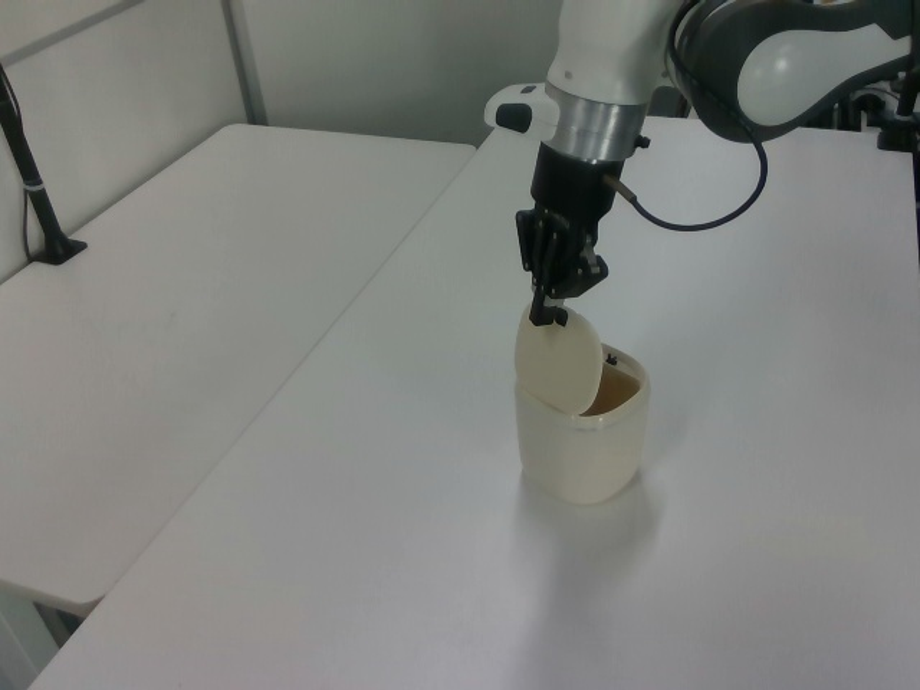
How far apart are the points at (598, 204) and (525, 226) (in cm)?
10.2
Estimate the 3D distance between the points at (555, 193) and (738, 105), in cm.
17.6
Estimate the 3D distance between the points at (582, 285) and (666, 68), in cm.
19.3
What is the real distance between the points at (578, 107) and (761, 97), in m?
0.145
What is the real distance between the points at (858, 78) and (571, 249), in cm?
25.9
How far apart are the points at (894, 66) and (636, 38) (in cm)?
18.5
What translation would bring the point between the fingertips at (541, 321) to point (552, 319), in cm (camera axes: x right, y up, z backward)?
1.0, 0.1, 1.5
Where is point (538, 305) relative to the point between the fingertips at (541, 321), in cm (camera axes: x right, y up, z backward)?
-0.5, 1.4, 2.1
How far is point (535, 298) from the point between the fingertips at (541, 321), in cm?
2.9
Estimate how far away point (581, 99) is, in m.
0.692
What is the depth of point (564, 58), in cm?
69.6
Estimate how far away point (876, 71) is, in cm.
62.8
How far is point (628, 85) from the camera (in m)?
0.688
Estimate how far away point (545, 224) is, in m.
0.795
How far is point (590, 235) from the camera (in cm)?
76.6
